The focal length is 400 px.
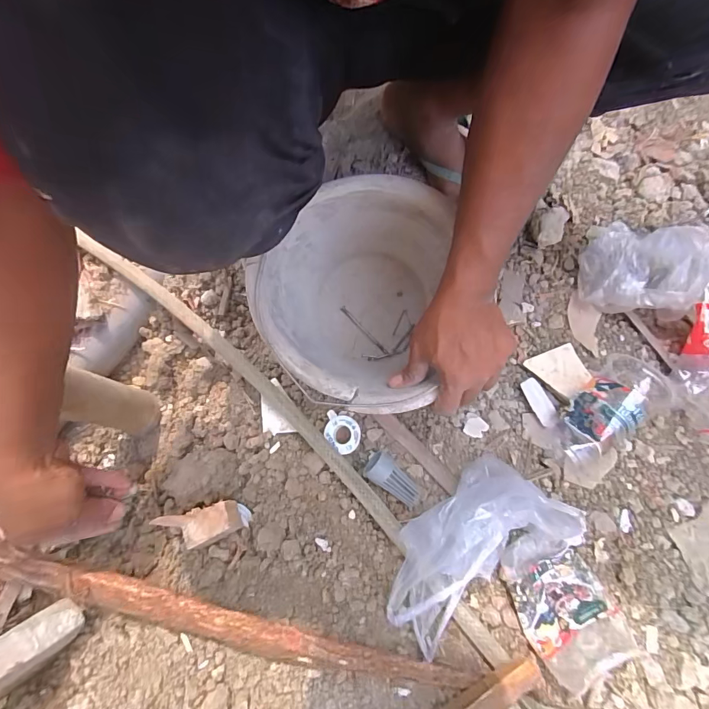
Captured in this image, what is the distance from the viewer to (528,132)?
298 millimetres

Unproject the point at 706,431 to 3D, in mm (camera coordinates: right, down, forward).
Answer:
(439, 94, 497)

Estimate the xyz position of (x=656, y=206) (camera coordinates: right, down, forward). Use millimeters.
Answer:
(507, -250, 647)

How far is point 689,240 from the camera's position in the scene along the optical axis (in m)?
0.547

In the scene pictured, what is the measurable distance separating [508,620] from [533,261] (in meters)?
0.491

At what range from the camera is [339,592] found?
0.491 m

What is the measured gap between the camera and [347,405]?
1.419 feet

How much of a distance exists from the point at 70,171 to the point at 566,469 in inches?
23.30

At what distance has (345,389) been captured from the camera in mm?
427

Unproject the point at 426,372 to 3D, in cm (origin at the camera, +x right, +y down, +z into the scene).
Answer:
(7.8, 1.7, 43.3)

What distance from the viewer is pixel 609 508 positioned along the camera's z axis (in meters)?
0.526

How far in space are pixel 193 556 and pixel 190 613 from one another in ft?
0.311

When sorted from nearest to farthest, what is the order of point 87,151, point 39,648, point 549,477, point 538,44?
1. point 87,151
2. point 538,44
3. point 39,648
4. point 549,477

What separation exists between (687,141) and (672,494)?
2.055ft

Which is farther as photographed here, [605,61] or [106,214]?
[605,61]

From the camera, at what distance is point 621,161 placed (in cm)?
68.8

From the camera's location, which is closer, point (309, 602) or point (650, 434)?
point (309, 602)

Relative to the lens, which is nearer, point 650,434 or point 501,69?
point 501,69

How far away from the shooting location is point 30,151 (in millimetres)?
165

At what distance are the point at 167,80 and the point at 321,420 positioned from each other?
49.1cm

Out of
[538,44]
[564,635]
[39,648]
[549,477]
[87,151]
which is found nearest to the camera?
[87,151]

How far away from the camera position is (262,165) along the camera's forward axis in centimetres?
19.6

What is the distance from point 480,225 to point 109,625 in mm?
567
